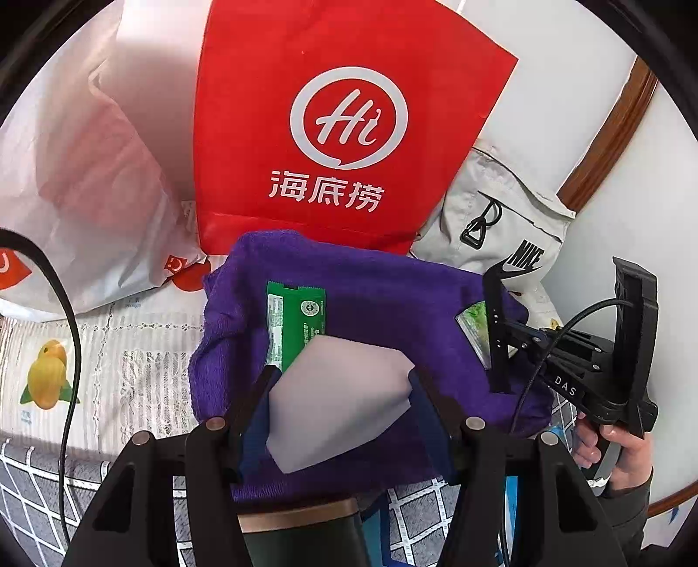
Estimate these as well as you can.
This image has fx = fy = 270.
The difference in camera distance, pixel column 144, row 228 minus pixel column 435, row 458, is nine centimetres.
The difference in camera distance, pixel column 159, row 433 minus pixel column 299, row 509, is four centimetres.
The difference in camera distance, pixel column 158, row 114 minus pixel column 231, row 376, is three centimetres.
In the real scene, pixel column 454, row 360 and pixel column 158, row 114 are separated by forty-four centimetres, point to point.
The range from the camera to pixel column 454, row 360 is twenty-seven centimetres.
